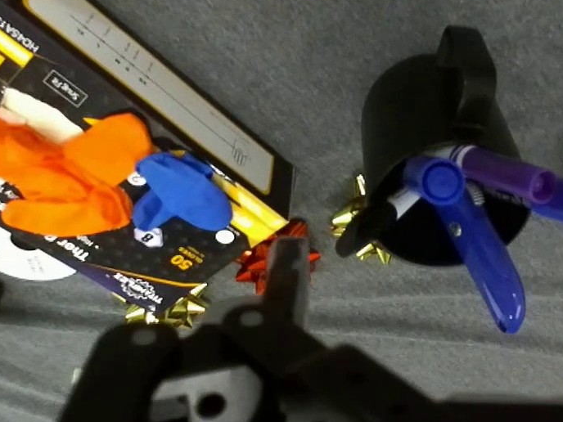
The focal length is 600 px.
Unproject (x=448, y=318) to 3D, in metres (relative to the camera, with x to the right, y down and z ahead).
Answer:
(0.147, 0.095, 0.515)

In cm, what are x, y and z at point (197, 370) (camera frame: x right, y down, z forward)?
(-1.5, 2.9, 11.3)

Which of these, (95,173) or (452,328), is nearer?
(95,173)

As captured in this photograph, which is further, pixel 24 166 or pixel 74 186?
pixel 74 186

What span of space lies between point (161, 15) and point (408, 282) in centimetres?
27.7

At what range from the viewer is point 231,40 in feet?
1.19

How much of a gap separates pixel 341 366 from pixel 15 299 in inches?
19.03

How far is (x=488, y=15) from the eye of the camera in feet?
1.10

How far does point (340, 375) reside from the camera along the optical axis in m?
0.09

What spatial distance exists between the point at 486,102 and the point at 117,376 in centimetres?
22.4

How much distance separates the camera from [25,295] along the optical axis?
0.52 meters

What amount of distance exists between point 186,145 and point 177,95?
3.6cm

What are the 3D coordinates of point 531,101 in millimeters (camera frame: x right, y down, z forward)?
(161, -71, 370)

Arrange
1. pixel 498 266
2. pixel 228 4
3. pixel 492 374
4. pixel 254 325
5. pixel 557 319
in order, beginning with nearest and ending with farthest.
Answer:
pixel 254 325 → pixel 498 266 → pixel 228 4 → pixel 557 319 → pixel 492 374

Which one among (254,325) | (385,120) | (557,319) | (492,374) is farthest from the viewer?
(492,374)

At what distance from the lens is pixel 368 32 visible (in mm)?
350

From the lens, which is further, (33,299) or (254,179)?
(33,299)

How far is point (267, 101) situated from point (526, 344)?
33.7 cm

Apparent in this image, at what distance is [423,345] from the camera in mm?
541

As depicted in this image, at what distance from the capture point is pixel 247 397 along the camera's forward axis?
0.12 metres

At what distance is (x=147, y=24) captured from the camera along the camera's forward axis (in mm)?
360

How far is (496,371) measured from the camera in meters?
0.56
